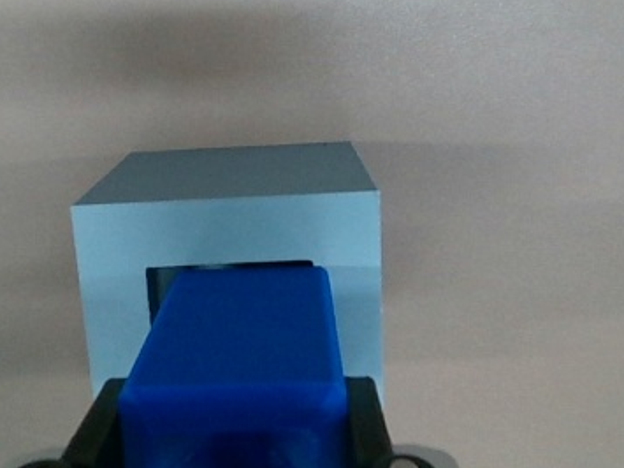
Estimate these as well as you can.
**Which of the spot at pixel (343, 308) and the spot at pixel (357, 0) is the camera farther from? Answer in a sentence.**
The spot at pixel (357, 0) lies farther out.

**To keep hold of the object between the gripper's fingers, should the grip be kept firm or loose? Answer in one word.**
Firm

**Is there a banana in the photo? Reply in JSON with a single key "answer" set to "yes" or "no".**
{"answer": "no"}

**From the camera, how far is the spot at pixel (406, 34)? Report lengths in m. Tell me briefly.**
Looks like 0.263 m.

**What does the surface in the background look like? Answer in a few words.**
Plain, smooth and beige-grey

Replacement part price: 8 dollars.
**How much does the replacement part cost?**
The replacement part costs 8 dollars.

**Seen from the camera, which is farther off, the spot at pixel (584, 382) or the spot at pixel (326, 405)? Tell me briefly.**
Probably the spot at pixel (584, 382).

**So how far away from us is the blue block near (236, 400) in this picture? Report lengths in m. Tell me briefly.**
Maybe 0.133 m.

